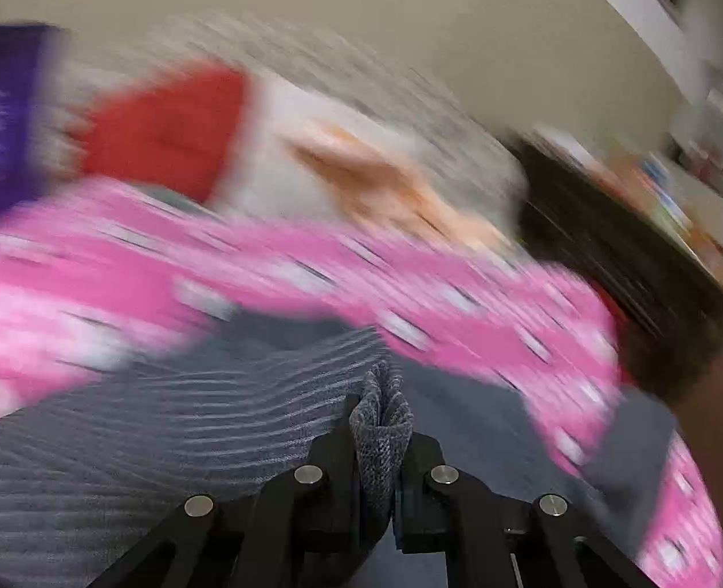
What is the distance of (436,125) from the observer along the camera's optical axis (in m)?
0.845

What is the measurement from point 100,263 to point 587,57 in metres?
1.633

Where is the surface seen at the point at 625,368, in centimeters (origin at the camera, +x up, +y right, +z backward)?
(-16.1, 62.1, -65.1)

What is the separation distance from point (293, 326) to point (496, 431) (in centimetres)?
19.6

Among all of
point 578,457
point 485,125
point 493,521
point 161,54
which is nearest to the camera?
point 493,521

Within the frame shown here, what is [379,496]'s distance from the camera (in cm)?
7.8

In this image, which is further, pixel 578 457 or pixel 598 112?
pixel 598 112

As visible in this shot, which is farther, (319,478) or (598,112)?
(598,112)

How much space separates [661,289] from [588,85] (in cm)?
95.8

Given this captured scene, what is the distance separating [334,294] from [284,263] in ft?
0.244

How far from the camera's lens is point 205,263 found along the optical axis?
0.342 metres

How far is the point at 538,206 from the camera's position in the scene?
1098mm

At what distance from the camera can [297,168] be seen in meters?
0.649

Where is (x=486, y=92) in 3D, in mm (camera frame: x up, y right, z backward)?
(710, 422, -1035)

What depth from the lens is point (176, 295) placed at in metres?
0.279

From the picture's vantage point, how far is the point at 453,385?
0.963 feet

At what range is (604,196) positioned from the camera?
0.840 metres

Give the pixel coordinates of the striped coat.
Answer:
[146, 441]
